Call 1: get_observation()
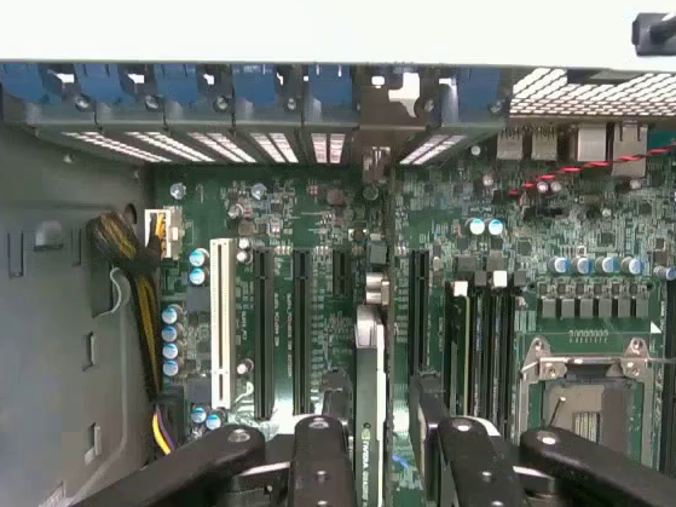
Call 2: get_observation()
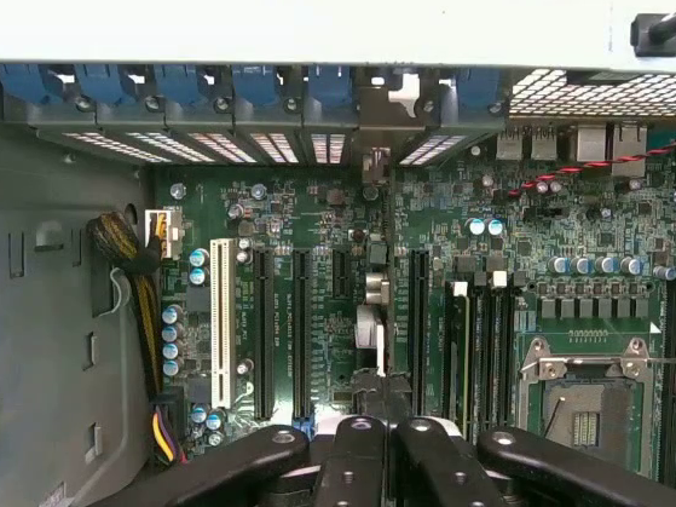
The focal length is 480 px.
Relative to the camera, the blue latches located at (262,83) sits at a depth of 13cm.
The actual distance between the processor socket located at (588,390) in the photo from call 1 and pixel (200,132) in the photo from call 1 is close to 24cm.
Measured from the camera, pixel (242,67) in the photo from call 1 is 12cm away.
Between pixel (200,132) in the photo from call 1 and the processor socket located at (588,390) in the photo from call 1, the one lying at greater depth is the processor socket located at (588,390) in the photo from call 1.
